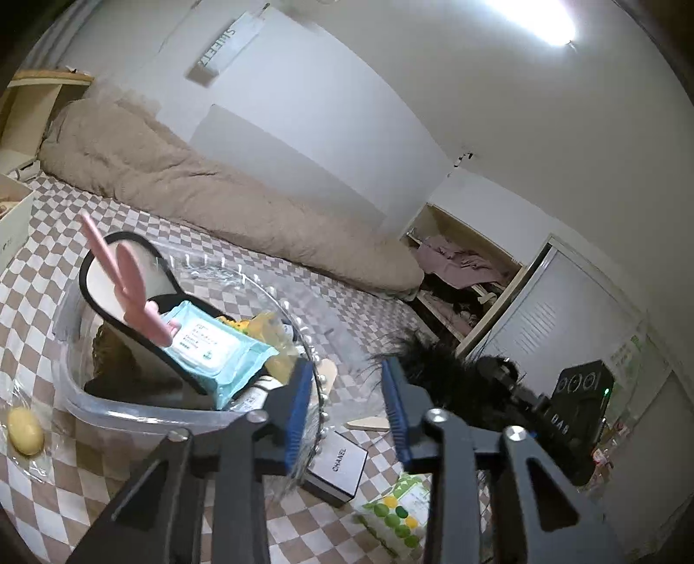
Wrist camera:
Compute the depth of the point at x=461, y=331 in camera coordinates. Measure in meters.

1.43 meters

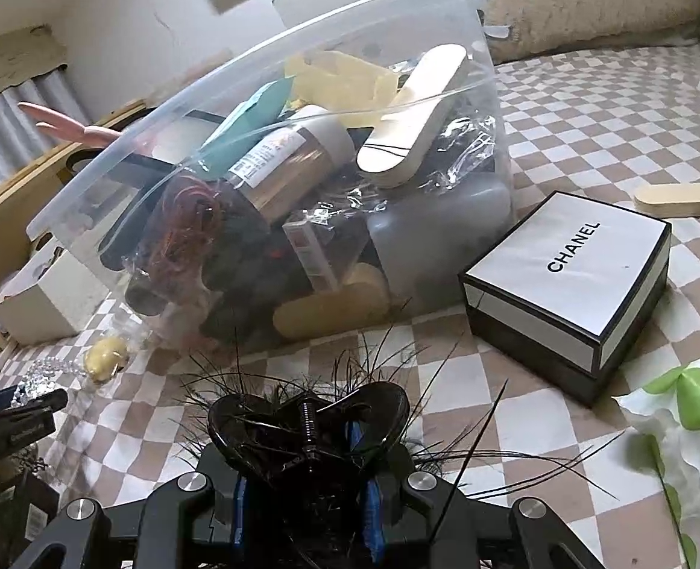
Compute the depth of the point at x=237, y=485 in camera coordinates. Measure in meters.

0.07 meters

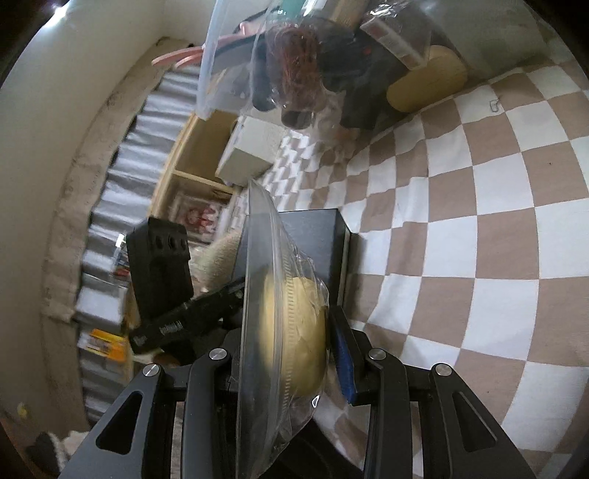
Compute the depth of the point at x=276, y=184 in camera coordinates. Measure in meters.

0.49 meters

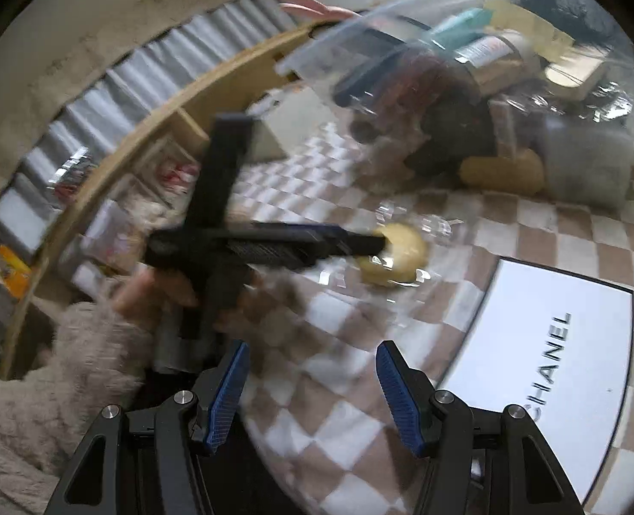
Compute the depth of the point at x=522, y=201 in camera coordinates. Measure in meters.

0.18 meters

